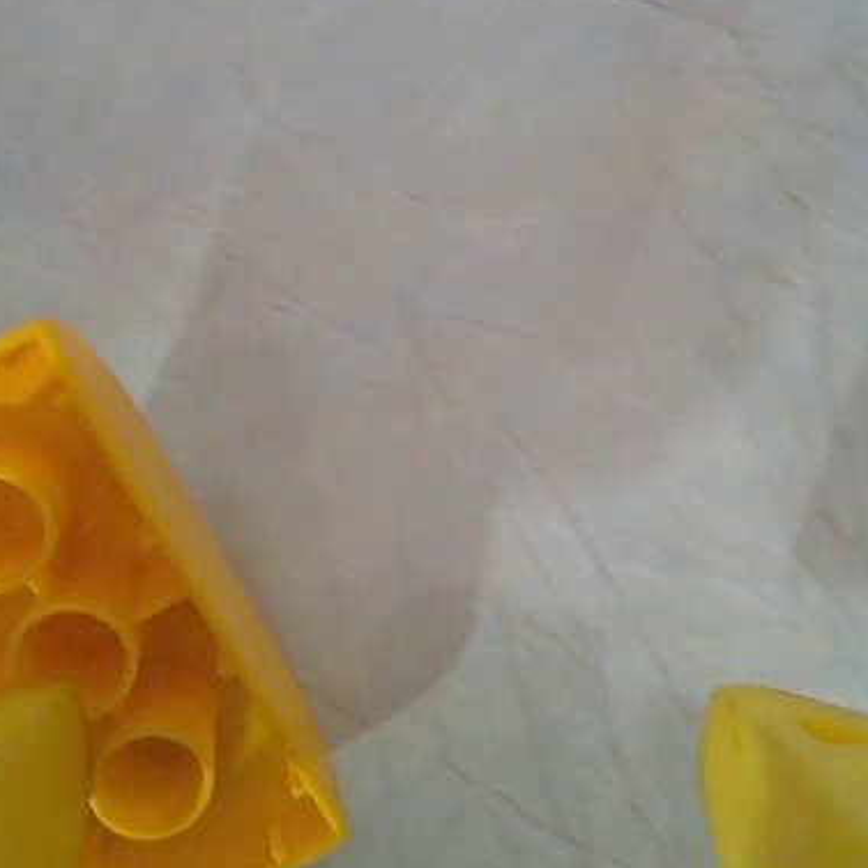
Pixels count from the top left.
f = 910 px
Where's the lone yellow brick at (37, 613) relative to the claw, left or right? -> left
